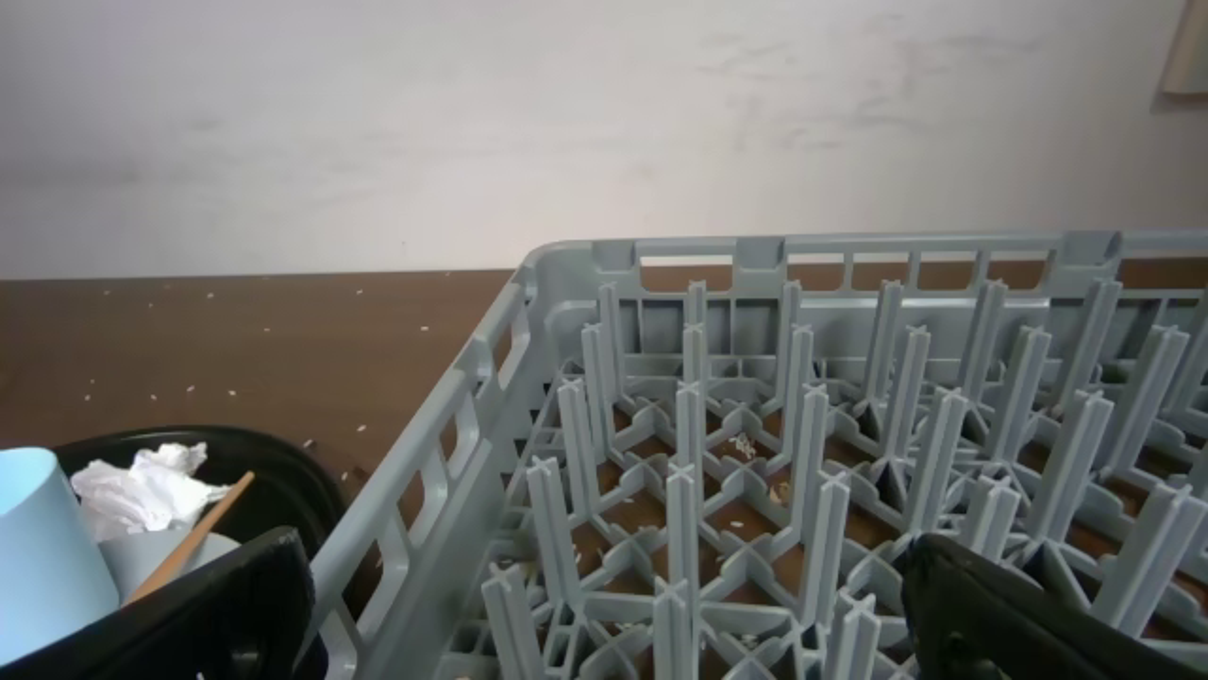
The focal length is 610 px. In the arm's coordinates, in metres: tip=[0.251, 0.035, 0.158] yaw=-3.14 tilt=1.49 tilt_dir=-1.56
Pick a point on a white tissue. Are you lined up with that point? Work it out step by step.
White tissue: pixel (140, 499)
Where the gripper would land, going straight down: below the picture
Error right in the picture ≈ -0.279 m
Error up in the picture ≈ 0.190 m
Picture right, in the arm's axes = (cos(yaw), sin(yaw)) = (cos(-3.14), sin(-3.14)) = (-1.000, -0.002)
Picture up, in the arm's axes = (-sin(yaw), cos(yaw)) = (0.002, -1.000)
Move = error right × picture right + error up × picture up = -0.279 × (-1.000, -0.002) + 0.190 × (0.002, -1.000) = (0.279, -0.189) m
Goal = tip + move = (0.251, 0.035) + (0.279, -0.189) = (0.530, -0.154) m
Length of the move = √(0.279² + (-0.189)²) = 0.337 m
Lined up (within 0.02 m)? 0.337 ≥ 0.02, so no
